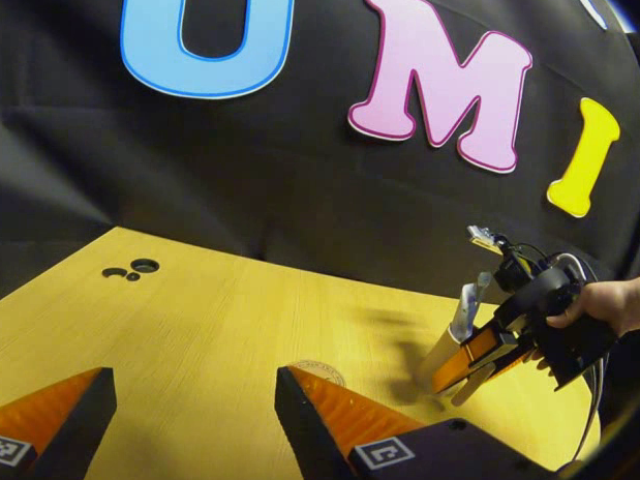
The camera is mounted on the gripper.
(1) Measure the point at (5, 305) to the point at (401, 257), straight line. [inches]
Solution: That's roughly 27.8 in.
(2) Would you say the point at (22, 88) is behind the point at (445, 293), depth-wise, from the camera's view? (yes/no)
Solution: no
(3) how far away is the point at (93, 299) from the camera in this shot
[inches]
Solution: It's about 15.2 in away.
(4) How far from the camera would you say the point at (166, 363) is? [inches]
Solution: Somewhere near 13.1 in.
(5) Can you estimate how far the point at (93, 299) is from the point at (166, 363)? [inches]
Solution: Somewhere around 6.7 in.
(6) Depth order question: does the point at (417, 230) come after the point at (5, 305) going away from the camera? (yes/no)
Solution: yes
